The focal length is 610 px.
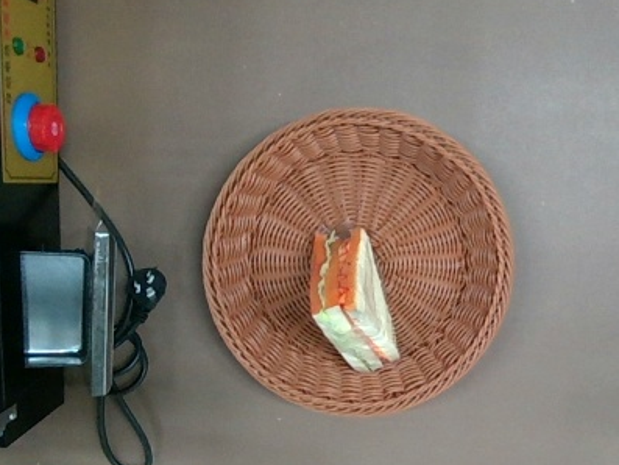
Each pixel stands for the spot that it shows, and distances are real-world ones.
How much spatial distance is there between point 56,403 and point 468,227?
0.46 meters

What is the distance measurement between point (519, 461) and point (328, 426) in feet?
0.71

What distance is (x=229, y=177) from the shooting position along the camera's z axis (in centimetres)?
56.6

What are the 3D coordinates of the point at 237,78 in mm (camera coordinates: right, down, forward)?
(-68, -149, 615)

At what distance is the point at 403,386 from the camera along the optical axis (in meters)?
0.59

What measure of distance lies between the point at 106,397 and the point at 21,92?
310mm

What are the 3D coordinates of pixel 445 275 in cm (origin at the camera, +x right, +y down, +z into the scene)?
(13.8, 4.4, 60.2)

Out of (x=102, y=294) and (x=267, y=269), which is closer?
(x=102, y=294)

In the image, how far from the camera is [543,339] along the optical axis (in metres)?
0.62

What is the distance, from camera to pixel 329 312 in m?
0.50

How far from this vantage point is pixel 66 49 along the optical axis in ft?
2.05

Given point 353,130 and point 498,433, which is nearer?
point 353,130

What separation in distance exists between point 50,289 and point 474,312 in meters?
0.40

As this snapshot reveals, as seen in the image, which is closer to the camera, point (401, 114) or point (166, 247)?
point (401, 114)

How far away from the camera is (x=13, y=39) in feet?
1.77

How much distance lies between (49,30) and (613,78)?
54.3cm

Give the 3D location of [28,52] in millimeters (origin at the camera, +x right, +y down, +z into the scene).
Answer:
(-241, -154, 562)

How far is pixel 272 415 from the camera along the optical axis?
642mm

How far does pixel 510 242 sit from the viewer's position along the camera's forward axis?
55.4 cm

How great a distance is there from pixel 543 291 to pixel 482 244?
9.8 cm

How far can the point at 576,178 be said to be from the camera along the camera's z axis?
23.68 inches
